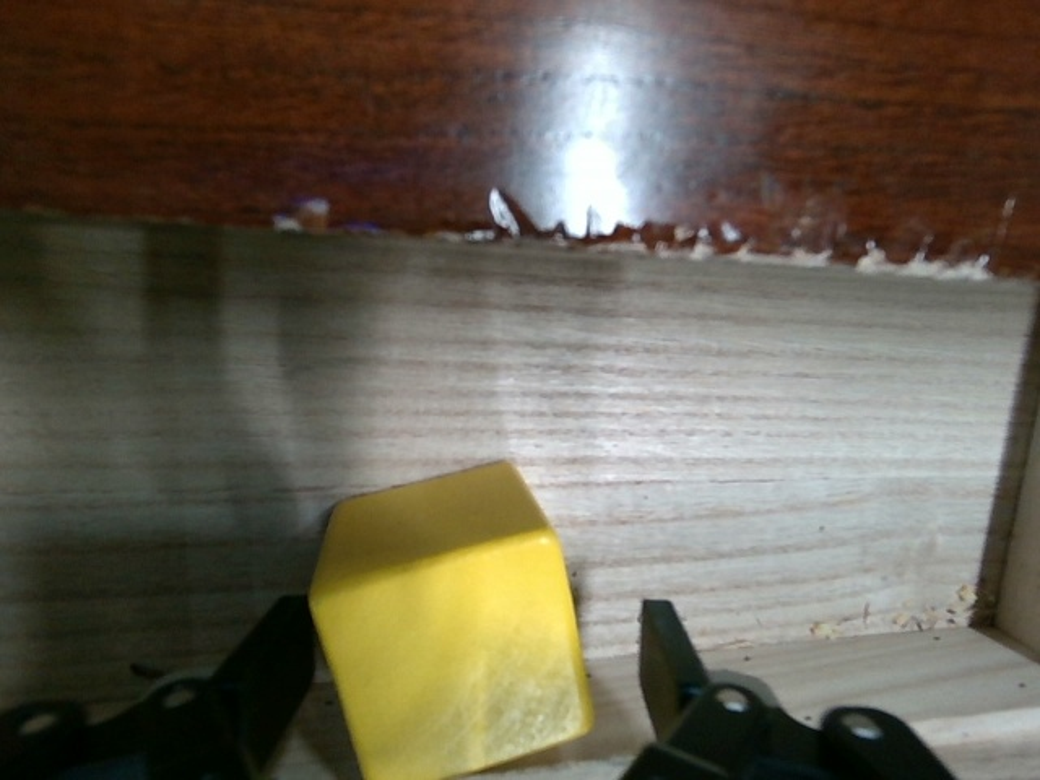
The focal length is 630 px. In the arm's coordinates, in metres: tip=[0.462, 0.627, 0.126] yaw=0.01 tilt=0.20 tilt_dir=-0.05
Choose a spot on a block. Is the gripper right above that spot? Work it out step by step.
Block: pixel (447, 624)
Going straight down, the gripper lands at: (482, 621)
Gap right in the image ~ -0.013 m
Gap up in the image ~ 0.019 m
Image right, in the arm's axes = (cos(yaw), sin(yaw)) = (cos(0.01), sin(0.01)) = (1.000, 0.010)
Image up, in the arm's axes = (-sin(yaw), cos(yaw)) = (-0.010, 1.000)
Move = gap right * image right + gap up * image up = -0.013 * (1.000, 0.010) + 0.019 * (-0.010, 1.000) = (-0.013, 0.019) m
Goal = tip + move = (0.462, 0.627) + (-0.013, 0.019) = (0.449, 0.646) m
Distance to move = sqrt((-0.013)**2 + 0.019**2) = 0.023 m
Lined up (within 0.02 m)? 0.023 >= 0.02, so no
